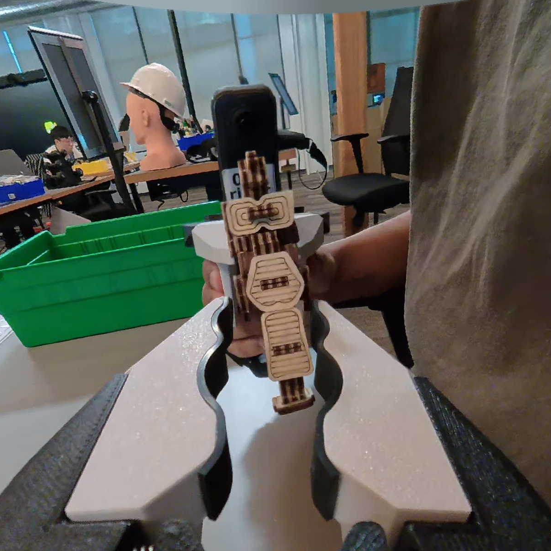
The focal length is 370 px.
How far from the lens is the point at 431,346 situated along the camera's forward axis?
0.660 feet

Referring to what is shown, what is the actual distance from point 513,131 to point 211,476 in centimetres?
16.6

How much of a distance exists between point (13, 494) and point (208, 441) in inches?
1.38

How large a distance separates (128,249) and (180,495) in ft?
1.281

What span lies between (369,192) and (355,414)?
2.116 metres

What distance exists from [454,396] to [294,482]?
4.41 inches

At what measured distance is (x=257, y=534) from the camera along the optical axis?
18.8cm

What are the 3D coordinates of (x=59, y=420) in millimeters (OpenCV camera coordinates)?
(-190, 128, 310)

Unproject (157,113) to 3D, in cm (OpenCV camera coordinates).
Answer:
(-48.9, -65.5, 166.5)

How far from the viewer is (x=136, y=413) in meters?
0.078

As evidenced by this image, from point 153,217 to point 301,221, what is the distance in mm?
478

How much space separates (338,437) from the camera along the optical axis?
72 mm

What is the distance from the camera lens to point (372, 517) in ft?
0.197

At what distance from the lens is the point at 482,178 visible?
180 mm

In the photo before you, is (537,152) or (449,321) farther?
(449,321)

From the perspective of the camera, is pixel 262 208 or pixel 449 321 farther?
pixel 449 321

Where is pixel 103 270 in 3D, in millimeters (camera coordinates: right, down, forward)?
(-194, -2, 425)

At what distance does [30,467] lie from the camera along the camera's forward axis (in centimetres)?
6.6

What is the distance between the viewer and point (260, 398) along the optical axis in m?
0.301

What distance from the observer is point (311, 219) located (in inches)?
7.77
